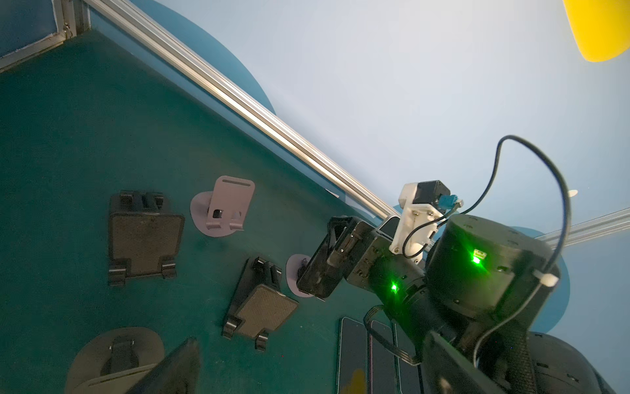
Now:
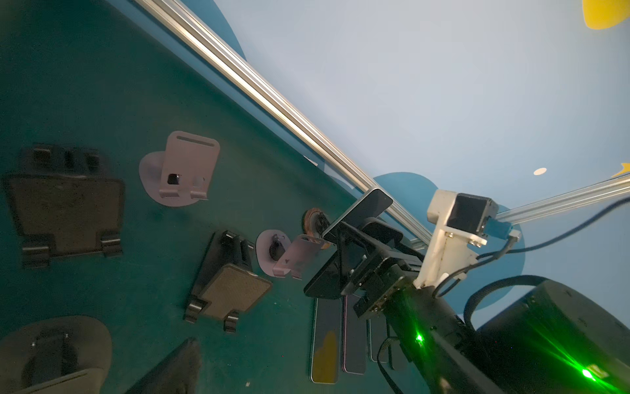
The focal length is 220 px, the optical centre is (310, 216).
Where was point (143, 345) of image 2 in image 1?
hidden
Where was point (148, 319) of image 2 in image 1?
[193, 334]
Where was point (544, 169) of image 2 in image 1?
[575, 191]
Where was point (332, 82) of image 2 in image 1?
[348, 125]
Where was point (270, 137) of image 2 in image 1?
[295, 174]
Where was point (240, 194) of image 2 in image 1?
[269, 225]
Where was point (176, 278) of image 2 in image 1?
[216, 299]
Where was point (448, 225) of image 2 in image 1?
moved
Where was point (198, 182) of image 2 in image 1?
[236, 215]
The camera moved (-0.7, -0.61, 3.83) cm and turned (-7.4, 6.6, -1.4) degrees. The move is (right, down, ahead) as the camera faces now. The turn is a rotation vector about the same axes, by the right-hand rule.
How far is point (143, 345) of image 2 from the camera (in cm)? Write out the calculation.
Same point in image 1: hidden, so can't triangulate
Depth ~ 24.9 cm
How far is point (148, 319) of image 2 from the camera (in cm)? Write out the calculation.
Same point in image 1: (193, 334)
Lens distortion: small, but non-square pixels can throw off triangulation
Depth ~ 25.9 cm
